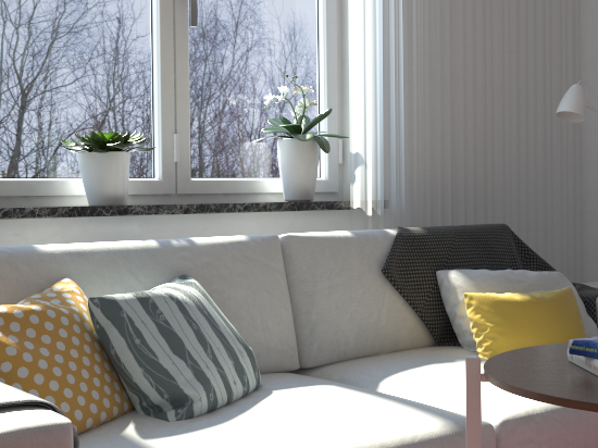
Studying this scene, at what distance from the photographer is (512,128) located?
390 cm

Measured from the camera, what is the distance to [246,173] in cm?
350

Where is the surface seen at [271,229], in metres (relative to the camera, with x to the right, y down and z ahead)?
(-0.09, 0.02, 3.25)

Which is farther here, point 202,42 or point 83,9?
point 202,42

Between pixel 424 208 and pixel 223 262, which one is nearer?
pixel 223 262

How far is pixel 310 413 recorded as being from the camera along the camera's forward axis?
221 cm

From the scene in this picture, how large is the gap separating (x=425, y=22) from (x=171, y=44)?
0.97 meters

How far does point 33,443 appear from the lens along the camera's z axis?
1562 millimetres

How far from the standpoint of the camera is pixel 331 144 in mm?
3686

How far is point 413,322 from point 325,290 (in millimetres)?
355

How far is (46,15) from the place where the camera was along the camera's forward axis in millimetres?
3019

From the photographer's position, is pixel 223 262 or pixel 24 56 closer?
pixel 223 262

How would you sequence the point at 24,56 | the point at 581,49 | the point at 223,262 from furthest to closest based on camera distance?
the point at 581,49 > the point at 24,56 > the point at 223,262

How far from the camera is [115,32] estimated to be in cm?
317

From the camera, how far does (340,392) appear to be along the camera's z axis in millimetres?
2441

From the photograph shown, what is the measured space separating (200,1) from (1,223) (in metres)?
1.14

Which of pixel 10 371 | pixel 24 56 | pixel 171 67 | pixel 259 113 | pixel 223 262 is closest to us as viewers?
pixel 10 371

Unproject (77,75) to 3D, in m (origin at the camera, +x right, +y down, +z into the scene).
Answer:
(-0.71, -0.48, 3.09)

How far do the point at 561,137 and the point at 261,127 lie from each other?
1361 millimetres

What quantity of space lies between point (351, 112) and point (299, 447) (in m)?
1.65

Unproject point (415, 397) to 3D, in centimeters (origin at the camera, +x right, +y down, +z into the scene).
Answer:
(30, 45, 251)

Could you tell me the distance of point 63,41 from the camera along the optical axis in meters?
3.06

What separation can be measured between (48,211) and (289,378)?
0.83 meters
